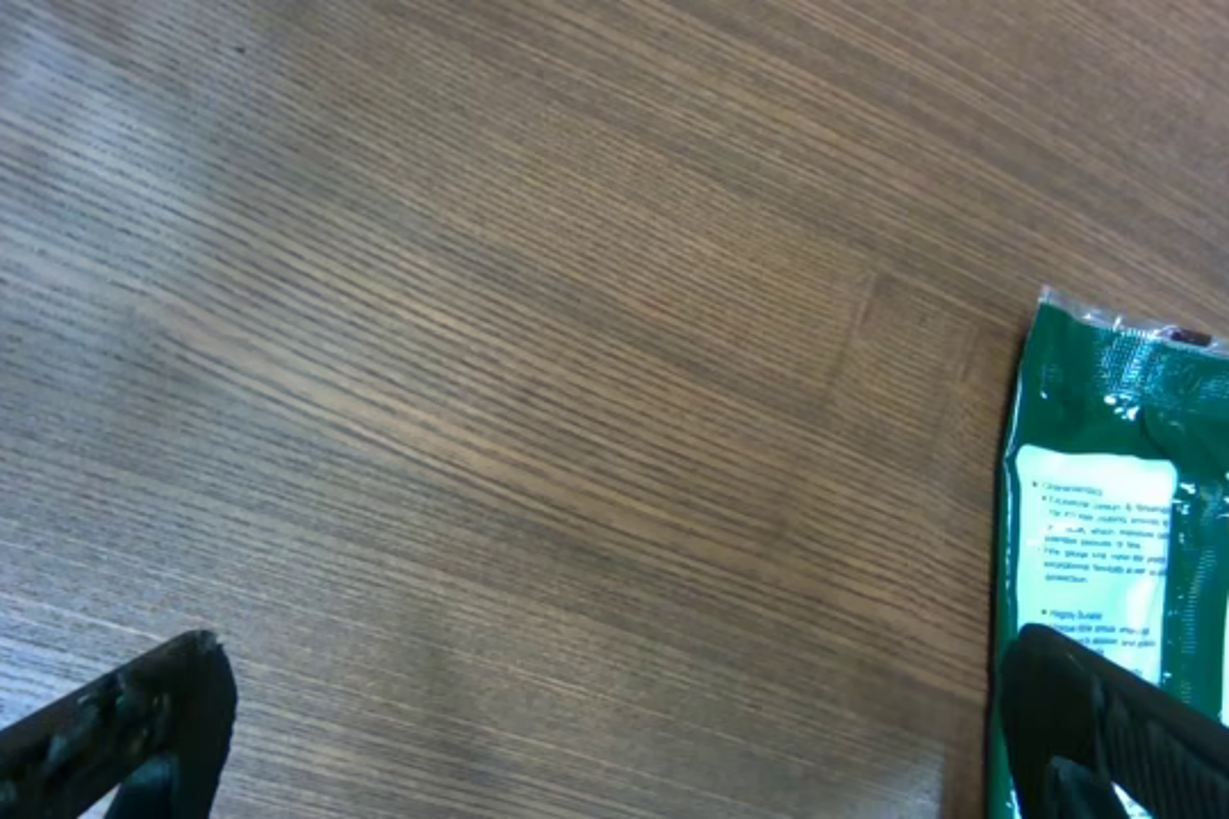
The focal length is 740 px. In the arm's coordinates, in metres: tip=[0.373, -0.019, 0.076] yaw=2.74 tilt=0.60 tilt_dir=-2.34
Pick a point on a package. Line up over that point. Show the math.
Package: at (1170, 510)
Going straight down, the gripper lands at: (528, 581)
Offset right in the image ≈ 0.187 m
Offset up in the image ≈ 0.018 m
Image right, in the arm's axes = (cos(yaw), sin(yaw)) = (cos(2.74), sin(2.74)) = (-0.920, 0.391)
Image up, in the arm's axes = (-sin(yaw), cos(yaw)) = (-0.391, -0.920)
Move = offset right · image right + offset up · image up = 0.187 · (-0.920, 0.391) + 0.018 · (-0.391, -0.920) = (-0.179, 0.057) m
New position = tip + move = (0.373, -0.019) + (-0.179, 0.057) = (0.194, 0.038) m
Distance to move = √((-0.179)² + 0.057²) = 0.188 m
Lined up before moving (within 0.02 m)? 0.188 ≥ 0.02, so no
